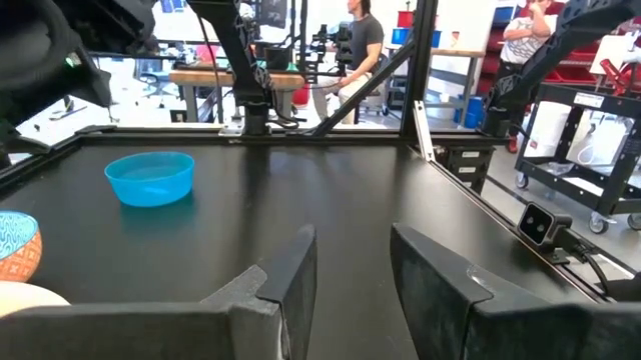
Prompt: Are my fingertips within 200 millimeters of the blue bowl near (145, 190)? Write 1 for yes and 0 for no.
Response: 0

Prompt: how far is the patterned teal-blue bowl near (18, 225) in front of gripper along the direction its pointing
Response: 156 millimeters

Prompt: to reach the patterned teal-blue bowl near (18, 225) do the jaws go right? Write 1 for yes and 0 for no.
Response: 0

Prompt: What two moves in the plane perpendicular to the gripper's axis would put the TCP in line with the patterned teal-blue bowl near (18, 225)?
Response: left: 279 millimeters, down: 76 millimeters

